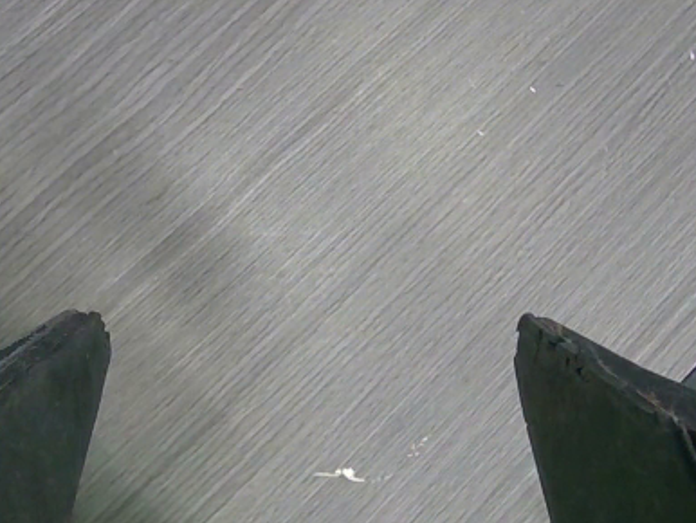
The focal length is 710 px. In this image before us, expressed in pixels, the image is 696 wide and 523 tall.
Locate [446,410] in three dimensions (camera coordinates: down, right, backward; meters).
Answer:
(0.070, 0.046, -0.336)

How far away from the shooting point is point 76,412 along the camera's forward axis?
0.13m

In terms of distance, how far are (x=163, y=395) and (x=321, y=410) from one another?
0.229ft

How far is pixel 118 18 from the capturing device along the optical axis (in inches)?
10.83

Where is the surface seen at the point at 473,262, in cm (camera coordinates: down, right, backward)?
(0.0, 5.8, -33.4)

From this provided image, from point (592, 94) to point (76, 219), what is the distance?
0.24 meters

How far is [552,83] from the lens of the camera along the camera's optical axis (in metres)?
0.34

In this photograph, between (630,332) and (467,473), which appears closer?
(467,473)

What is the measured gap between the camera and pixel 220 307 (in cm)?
29.9

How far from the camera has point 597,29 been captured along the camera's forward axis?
34.3cm

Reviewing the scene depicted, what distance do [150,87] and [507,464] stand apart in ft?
0.79

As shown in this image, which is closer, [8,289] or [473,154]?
[8,289]

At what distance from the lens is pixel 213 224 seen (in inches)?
11.59

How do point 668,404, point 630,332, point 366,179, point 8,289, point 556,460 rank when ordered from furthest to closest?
1. point 630,332
2. point 366,179
3. point 8,289
4. point 556,460
5. point 668,404

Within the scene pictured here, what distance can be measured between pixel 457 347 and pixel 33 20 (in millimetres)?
228

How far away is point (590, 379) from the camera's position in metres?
0.11

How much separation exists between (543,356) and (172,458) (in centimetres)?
20.9

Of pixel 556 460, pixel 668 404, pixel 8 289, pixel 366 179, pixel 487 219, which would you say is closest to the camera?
pixel 668 404

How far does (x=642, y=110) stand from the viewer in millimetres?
355

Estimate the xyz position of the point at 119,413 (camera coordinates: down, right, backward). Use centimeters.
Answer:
(6.3, -9.4, -28.9)

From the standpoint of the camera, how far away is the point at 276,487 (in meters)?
0.31

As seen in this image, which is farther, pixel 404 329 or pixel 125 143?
pixel 404 329

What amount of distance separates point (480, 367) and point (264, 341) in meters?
0.11
